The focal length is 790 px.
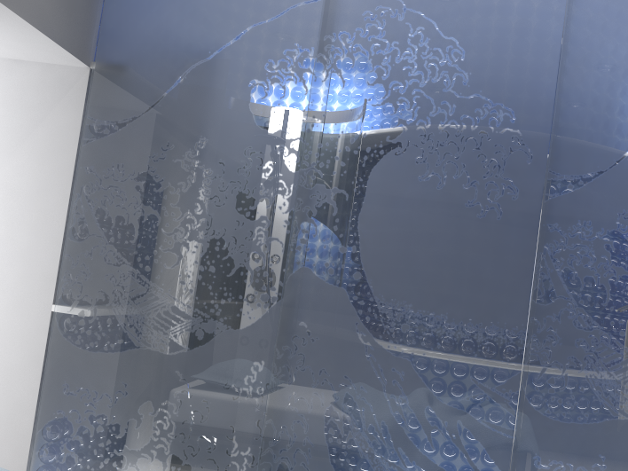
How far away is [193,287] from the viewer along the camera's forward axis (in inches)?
140

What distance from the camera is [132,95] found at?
3.65m

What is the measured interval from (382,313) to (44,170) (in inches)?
66.4

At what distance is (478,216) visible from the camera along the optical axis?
3375 millimetres

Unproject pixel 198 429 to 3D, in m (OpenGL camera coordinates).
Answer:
(-0.51, -0.85, -3.50)

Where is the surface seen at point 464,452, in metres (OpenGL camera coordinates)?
(0.64, -0.93, -3.31)

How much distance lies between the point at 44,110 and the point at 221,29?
902mm

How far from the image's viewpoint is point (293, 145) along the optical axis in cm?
354

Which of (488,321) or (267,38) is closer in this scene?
(488,321)

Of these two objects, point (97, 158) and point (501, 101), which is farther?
point (97, 158)

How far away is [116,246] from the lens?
3.61m

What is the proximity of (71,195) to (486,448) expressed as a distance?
2.18 m

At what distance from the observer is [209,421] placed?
138 inches

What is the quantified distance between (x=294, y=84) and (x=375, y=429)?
5.13ft

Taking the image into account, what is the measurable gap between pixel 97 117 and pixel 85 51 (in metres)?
0.30

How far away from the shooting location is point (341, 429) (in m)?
3.39

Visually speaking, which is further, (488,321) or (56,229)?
(56,229)

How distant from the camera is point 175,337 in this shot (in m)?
3.54

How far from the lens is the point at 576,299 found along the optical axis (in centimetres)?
327

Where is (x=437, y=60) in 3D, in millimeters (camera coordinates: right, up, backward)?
(547, 772, -3451)

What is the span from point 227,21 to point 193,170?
70 centimetres
